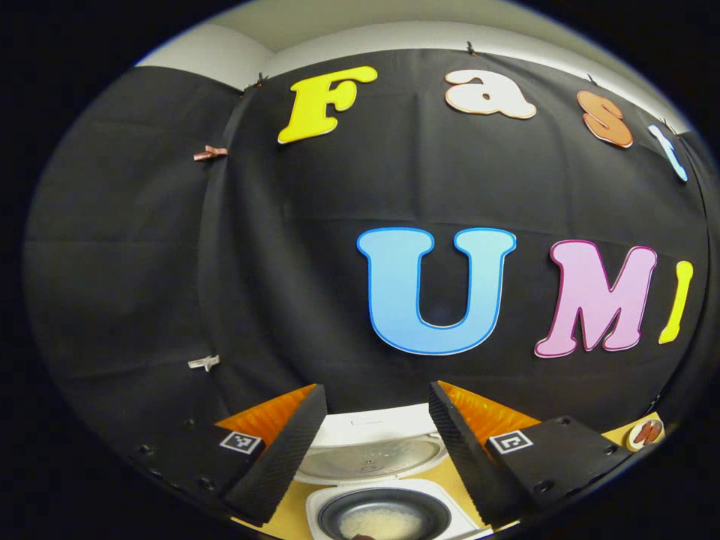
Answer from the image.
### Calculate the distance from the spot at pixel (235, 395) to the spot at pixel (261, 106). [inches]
43.0

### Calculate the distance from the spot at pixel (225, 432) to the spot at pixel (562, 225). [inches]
23.0

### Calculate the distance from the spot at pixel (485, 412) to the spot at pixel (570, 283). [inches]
18.0

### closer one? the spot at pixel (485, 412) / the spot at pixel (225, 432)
spot at pixel (225, 432)

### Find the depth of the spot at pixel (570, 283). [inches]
13.9

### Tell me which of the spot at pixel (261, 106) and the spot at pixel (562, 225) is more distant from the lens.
spot at pixel (261, 106)

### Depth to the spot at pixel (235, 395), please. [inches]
22.8

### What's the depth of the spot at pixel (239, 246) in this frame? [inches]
22.9

